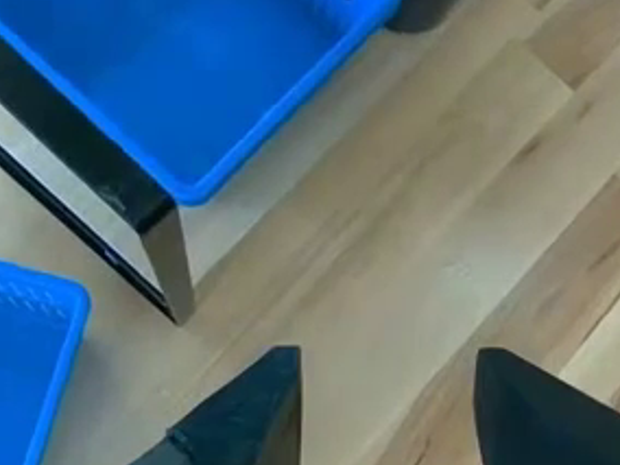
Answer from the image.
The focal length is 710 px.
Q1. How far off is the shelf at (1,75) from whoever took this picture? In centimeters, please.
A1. 15.6

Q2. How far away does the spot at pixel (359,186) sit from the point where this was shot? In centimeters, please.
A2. 34.9

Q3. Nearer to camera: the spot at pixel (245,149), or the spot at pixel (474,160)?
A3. spot at pixel (245,149)

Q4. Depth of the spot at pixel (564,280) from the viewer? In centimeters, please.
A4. 35.0

